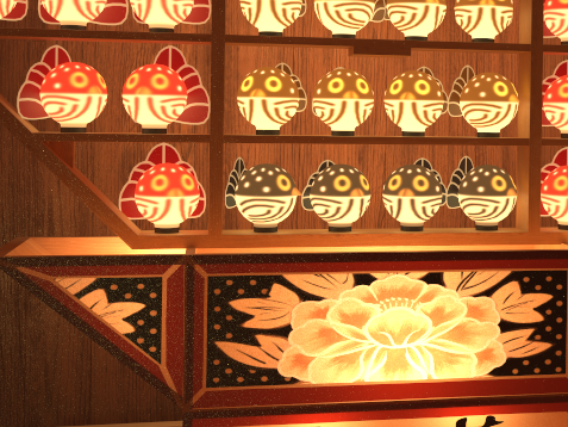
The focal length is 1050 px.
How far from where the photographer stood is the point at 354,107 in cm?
235

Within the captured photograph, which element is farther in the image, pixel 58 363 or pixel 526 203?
pixel 58 363

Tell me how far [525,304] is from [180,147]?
1120mm

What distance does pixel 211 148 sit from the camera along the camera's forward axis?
2.35 m

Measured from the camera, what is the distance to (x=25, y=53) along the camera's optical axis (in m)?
2.92

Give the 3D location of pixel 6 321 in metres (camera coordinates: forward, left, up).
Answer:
(2.98, 0.73, -0.28)

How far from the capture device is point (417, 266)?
2.28m

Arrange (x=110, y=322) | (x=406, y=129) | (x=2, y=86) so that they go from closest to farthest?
(x=110, y=322)
(x=406, y=129)
(x=2, y=86)

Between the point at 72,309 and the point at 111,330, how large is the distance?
0.09m

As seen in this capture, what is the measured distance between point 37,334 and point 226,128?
0.74 m

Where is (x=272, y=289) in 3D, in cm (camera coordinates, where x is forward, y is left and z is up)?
(226, 2, -16)

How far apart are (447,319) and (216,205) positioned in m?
0.56

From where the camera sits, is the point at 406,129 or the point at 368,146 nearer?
the point at 406,129

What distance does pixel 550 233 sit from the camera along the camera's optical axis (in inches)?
95.3

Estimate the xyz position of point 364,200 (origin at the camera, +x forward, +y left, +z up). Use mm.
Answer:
(2395, -183, 28)

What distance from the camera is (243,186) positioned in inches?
93.6

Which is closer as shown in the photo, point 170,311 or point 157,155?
point 170,311

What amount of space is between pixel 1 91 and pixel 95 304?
3.05 feet

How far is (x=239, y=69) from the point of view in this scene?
296 centimetres

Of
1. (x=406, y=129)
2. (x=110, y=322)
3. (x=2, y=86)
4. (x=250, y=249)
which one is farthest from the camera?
(x=2, y=86)

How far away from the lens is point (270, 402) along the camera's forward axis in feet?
7.49

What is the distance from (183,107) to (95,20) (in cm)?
28

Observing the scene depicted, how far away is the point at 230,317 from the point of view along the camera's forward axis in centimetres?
226
